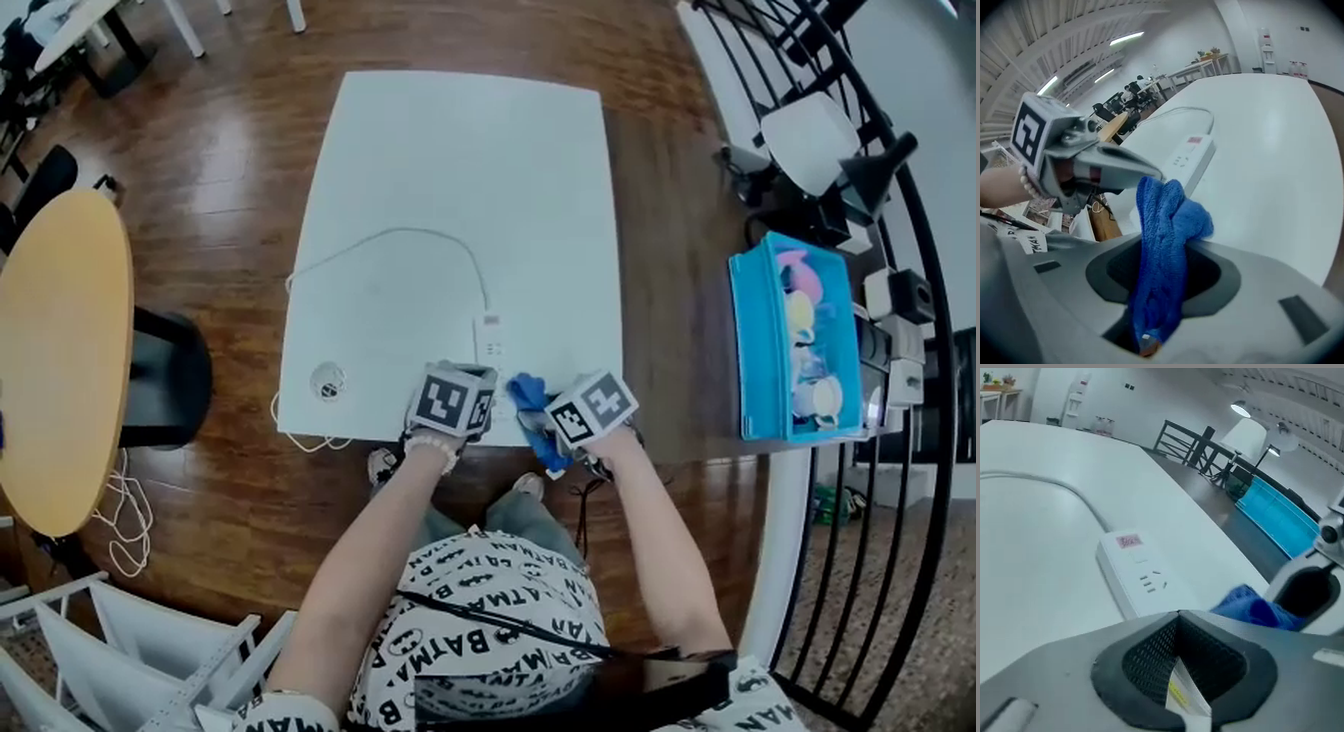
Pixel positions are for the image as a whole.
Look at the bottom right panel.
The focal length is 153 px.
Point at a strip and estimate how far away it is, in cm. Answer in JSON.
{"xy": [1138, 573], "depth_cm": 12.8}
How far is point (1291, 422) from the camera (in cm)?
301.5
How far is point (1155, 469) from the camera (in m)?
0.474
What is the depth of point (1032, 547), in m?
0.120
